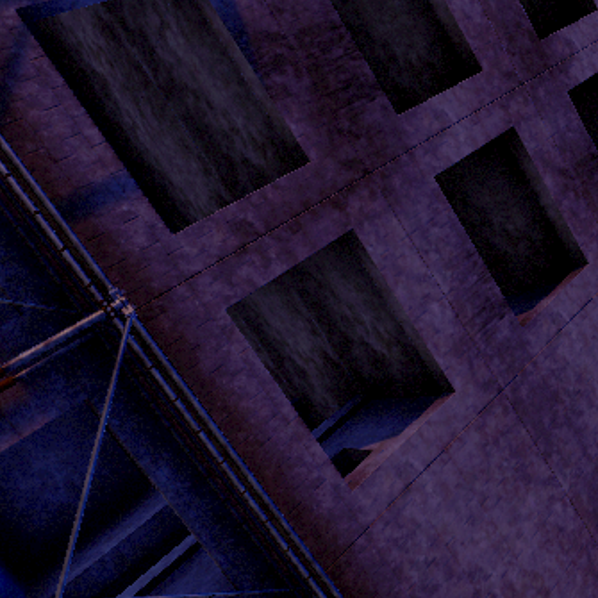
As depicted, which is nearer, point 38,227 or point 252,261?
point 38,227

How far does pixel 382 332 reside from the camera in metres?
10.2

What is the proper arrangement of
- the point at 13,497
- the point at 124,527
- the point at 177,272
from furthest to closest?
the point at 13,497
the point at 124,527
the point at 177,272

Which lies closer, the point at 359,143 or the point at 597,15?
the point at 359,143

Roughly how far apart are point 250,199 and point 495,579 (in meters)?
6.59

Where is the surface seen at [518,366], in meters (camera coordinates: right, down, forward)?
(3.65, 1.13, 8.95)

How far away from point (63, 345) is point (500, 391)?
20.1 ft

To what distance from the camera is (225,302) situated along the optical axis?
7.43 meters

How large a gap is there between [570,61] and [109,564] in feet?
47.9

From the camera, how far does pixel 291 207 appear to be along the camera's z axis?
7.98m

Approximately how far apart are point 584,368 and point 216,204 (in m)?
8.28

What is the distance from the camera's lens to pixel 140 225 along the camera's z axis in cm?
724

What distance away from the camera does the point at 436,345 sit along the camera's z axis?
27.7 ft

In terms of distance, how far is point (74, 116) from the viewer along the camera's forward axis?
23.6 ft

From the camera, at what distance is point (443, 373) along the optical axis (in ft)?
27.6

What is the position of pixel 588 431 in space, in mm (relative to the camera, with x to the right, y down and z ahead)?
(5109, 2349, 9279)

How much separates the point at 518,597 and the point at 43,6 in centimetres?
1013

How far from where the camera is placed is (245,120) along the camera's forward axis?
10015 mm

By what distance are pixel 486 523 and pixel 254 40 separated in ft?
25.4

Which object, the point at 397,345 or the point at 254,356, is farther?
the point at 397,345

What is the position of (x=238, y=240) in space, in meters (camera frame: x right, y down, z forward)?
(-0.71, -0.74, 7.63)

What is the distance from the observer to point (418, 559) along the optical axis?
304 inches

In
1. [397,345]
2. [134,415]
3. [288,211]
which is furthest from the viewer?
[397,345]
